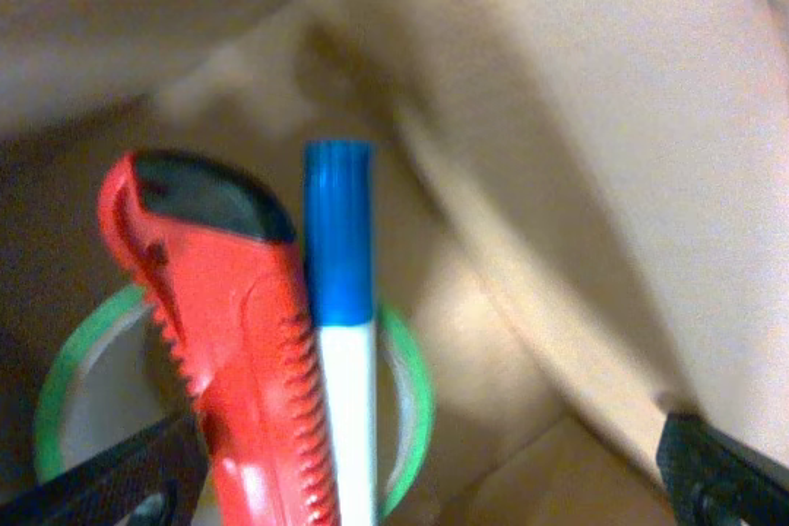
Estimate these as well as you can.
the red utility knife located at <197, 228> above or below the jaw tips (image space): above
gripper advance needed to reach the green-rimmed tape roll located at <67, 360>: 1 cm
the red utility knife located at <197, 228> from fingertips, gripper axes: left: 4 cm, up: 4 cm and forward: 1 cm
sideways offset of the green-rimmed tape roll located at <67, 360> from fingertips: left: 8 cm
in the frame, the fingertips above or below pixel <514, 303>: below
